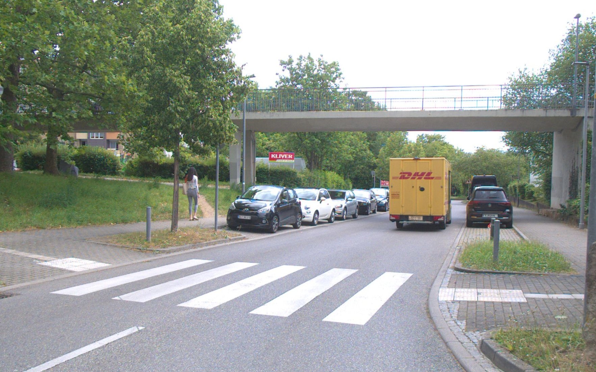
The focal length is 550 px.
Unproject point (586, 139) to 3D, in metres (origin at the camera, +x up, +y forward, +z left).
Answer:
(2.25, 27.41, -14.48)

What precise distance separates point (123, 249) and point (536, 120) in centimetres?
2366

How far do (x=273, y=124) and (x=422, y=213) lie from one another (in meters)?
13.1

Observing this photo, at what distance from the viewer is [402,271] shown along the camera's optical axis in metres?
9.87

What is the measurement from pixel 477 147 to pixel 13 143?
187 feet

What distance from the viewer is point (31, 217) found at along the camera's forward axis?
580 inches

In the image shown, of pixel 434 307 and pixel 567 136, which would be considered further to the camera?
pixel 567 136

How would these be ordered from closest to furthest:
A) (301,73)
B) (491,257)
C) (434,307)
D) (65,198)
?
(434,307)
(491,257)
(65,198)
(301,73)

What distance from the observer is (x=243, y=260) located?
1102 cm

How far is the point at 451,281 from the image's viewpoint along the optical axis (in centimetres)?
861

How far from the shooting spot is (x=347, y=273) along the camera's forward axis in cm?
939

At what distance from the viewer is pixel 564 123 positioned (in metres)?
28.3

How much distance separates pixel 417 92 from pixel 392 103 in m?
6.09

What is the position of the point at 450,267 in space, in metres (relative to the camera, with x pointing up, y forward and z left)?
(-1.45, 10.15, -2.83)

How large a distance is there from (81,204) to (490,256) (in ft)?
42.6

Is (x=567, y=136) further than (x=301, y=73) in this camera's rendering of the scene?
No

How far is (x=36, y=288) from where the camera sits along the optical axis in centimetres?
762

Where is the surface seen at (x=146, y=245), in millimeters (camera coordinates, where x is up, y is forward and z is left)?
(-1234, 11863, 3306)

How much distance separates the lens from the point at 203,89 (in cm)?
1376

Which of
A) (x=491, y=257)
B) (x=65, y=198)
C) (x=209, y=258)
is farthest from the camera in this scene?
(x=65, y=198)

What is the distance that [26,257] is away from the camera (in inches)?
382

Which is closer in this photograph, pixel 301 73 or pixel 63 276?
pixel 63 276

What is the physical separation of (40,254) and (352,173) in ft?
175
